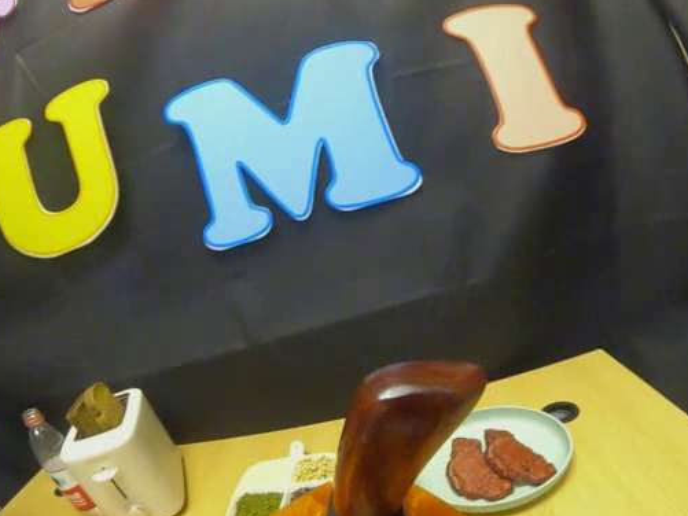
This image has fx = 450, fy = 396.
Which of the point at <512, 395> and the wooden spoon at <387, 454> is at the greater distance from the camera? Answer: the point at <512, 395>
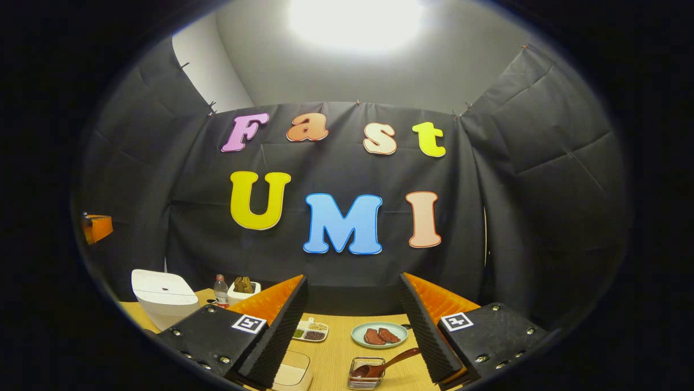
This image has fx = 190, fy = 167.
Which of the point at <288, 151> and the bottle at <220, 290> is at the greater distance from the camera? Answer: the point at <288, 151>
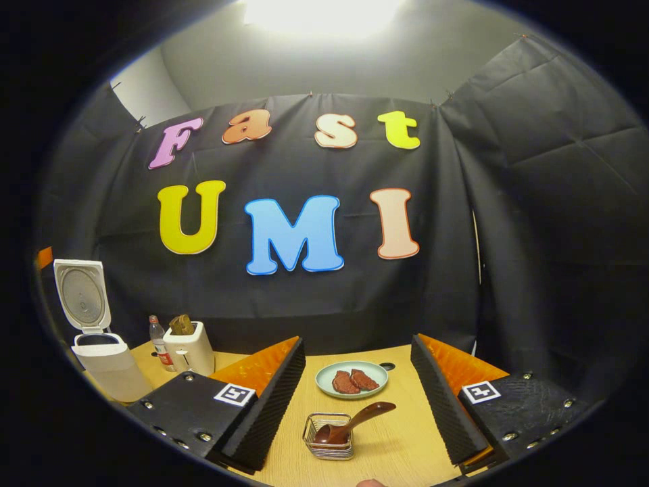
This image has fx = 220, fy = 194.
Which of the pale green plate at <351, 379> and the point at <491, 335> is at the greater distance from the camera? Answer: the point at <491, 335>
